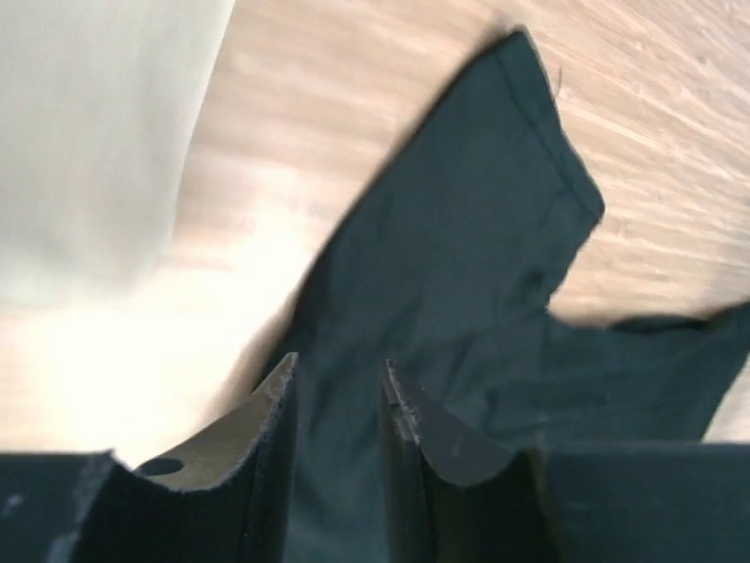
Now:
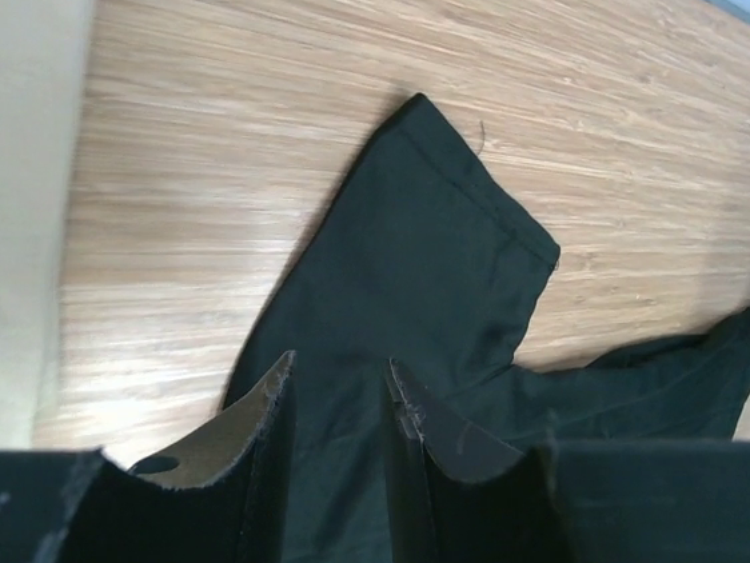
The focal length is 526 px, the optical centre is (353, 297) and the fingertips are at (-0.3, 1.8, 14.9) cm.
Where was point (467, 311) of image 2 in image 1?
[517, 250]
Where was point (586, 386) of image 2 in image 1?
[601, 345]
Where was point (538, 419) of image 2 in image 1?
[558, 368]
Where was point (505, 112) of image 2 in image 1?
[582, 64]
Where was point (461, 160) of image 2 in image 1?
[539, 102]
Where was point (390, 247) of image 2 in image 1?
[464, 173]
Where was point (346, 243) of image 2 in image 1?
[429, 159]
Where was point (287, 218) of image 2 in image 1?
[384, 122]
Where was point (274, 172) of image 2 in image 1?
[382, 76]
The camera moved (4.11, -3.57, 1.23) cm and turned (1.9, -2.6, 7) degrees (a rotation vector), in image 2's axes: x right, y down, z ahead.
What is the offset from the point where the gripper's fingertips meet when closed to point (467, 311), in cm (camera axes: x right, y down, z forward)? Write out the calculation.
In image 1: (517, 250)
Lens distortion: small
Without the rotation = (517, 250) rotated by (-1.9, 2.6, -7) degrees = (537, 246)
Parallax in x = 537 − 467 = 70 px
Pixels from centre = 537 − 353 = 184 px
Depth = (focal length × move right − pixels from centre × move ahead) / parallax = (526 × 4.11 − 184 × 1.23) / 70 = (2161.86 − 226.32) / 70 = 1935.54 / 70 = 27.7 cm
Right of the camera = (x − centre x) × depth / focal length = (467 − 353) × 27.7 / 526 = 6.0 cm
Down from the camera = (y − centre y) × depth / focal length = (311 − 297) × 27.7 / 526 = 0.7 cm
Offset = (right, down, depth) − fingertips = (6.0, 0.7, 27.7) − (-0.3, 1.8, 14.9) = (6.3, -1.1, 12.8) cm
Would closing now pinch that exact spot? no
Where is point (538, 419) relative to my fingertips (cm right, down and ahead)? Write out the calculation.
In image 1: (558, 368)
Lens distortion: small
Without the rotation = (558, 368) rotated by (-1.9, 2.6, -7) degrees = (595, 360)
Parallax in y = 360 − 419 = -59 px
Pixels from centre = 360 − 297 = 63 px
Depth = (focal length × move down − pixels from centre × move ahead) / parallax = (526 × (-3.57) − 63 × 1.23) / (-59) = (-1877.82 − 77.49) / (-59) = -1955.31 / (-59) = 33.1 cm
Right of the camera = (x − centre x) × depth / focal length = (538 − 353) × 33.1 / 526 = 11.6 cm
Down from the camera = (y − centre y) × depth / focal length = (419 − 297) × 33.1 / 526 = 7.7 cm
Offset = (right, down, depth) − fingertips = (11.6, 7.7, 33.1) − (-0.3, 1.8, 14.9) = (11.9, 5.9, 18.2) cm
Would closing now pinch that exact spot? no
